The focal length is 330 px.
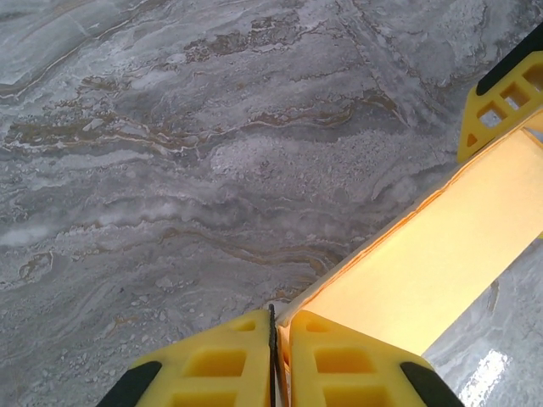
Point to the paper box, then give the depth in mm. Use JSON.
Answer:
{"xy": [425, 254], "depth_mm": 120}

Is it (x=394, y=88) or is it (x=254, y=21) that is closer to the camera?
(x=394, y=88)

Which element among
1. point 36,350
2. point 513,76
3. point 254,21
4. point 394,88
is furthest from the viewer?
point 254,21

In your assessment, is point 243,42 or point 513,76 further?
point 243,42

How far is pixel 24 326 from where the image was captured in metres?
0.201

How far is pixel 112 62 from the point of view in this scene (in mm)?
291

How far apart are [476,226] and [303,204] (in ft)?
0.430

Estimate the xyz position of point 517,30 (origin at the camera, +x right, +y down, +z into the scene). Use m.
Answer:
(0.249, -0.179, 0.339)

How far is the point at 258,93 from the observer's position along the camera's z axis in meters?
0.286

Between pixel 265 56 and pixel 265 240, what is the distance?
17.6cm

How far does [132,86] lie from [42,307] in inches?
7.21

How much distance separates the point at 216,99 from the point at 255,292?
16.3 centimetres

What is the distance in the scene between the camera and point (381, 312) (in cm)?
10.9

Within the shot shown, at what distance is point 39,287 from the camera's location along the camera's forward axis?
0.211 meters

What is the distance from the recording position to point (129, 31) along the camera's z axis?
1.007ft

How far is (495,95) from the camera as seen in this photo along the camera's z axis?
151 millimetres

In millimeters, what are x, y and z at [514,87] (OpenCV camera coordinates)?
(107, -52, 147)

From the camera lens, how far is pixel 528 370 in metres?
0.207
